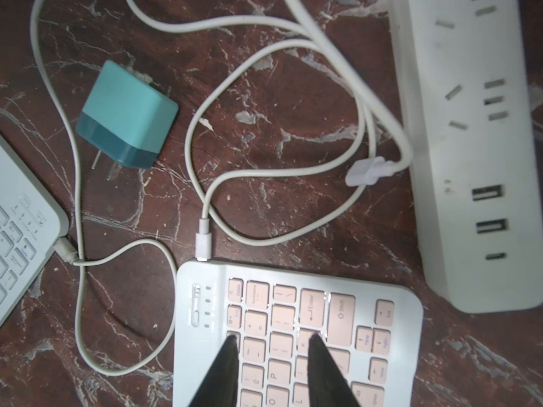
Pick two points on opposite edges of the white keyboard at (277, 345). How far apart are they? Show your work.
True size ≈ 15.2 cm
Edge pixels: (175, 342), (418, 350)
Apparent size = √((418 - 175)² + (350 - 342)²) = 243 px
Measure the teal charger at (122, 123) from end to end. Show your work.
True size ≈ 4.4 cm
Edge pixels: (104, 152), (147, 84)
Apparent size = √((147 - 104)² + (152 - 84)²) = 80 px
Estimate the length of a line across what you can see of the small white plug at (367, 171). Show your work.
True size ≈ 2.2 cm
Edge pixels: (346, 175), (393, 167)
Apparent size = √((393 - 346)² + (175 - 167)²) = 48 px
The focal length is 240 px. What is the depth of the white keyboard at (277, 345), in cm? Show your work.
Depth = focal length · true size / apparent size = 240 · 15.2 / 243 = 15.0 cm
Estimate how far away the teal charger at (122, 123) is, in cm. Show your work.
Depth = focal length · true size / apparent size = 240 · 4.4 / 80 = 13.2 cm
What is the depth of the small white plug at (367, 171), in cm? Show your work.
Depth = focal length · true size / apparent size = 240 · 2.2 / 48 = 11.0 cm
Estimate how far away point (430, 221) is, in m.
0.118
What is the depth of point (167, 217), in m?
0.164
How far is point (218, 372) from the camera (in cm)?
7.3
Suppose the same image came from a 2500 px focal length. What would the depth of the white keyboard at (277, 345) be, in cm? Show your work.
Depth = focal length · true size / apparent size = 2500 · 15.2 / 243 = 156.4 cm
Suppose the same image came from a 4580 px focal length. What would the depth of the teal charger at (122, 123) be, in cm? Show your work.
Depth = focal length · true size / apparent size = 4580 · 4.4 / 80 = 251.9 cm
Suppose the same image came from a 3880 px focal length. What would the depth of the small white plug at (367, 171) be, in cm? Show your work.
Depth = focal length · true size / apparent size = 3880 · 2.2 / 48 = 177.8 cm
